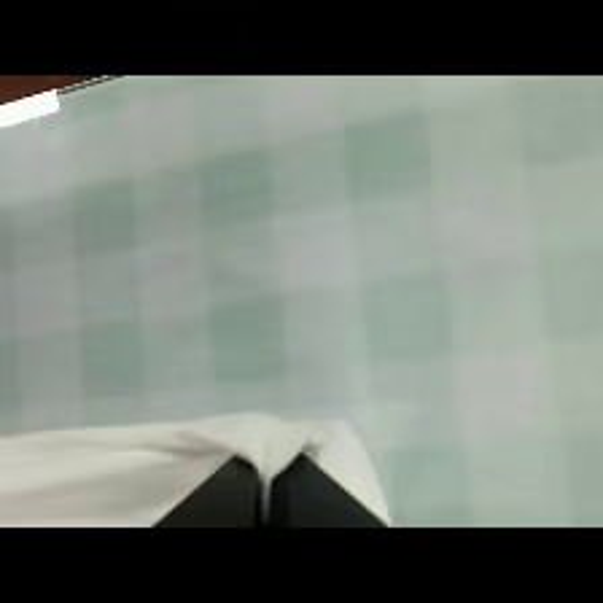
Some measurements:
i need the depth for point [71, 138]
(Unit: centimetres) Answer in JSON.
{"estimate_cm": 36.1}
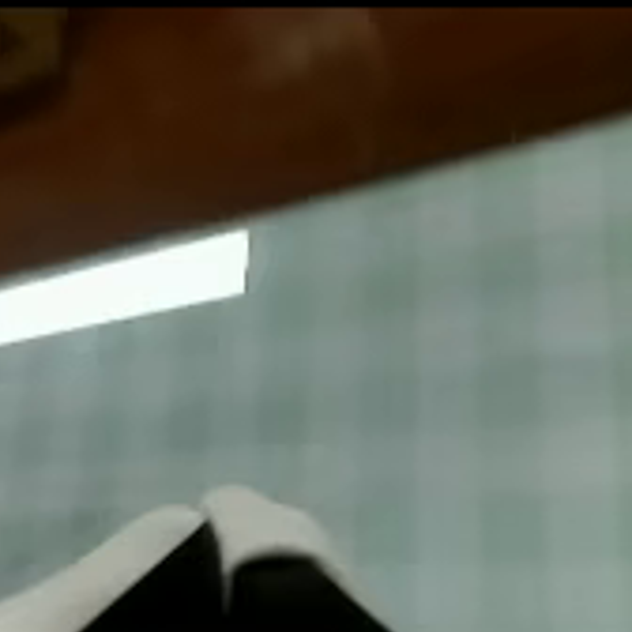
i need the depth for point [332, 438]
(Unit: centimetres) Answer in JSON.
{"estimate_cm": 57.3}
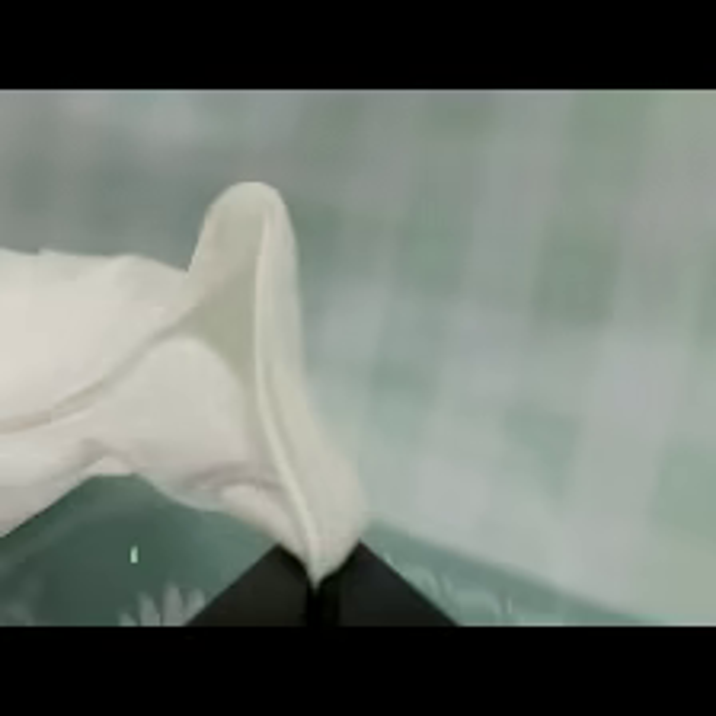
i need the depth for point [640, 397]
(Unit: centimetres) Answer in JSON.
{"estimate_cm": 36.9}
